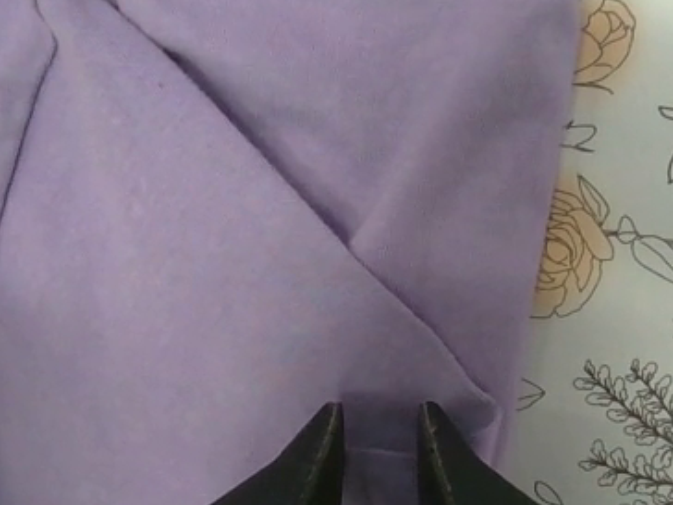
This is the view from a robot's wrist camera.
i need the depth for the spot at (x=664, y=184) approximately 13.1 centimeters
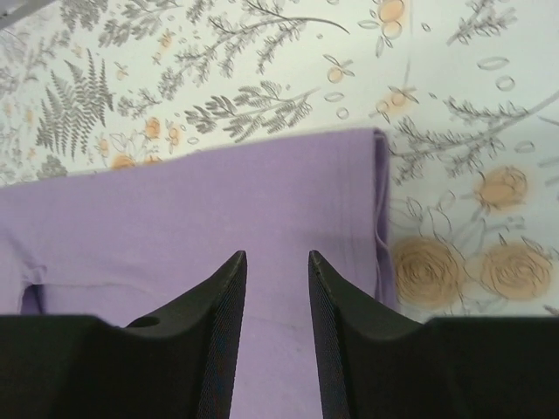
i need the depth for the spot at (x=496, y=47) approximately 15.6 centimeters
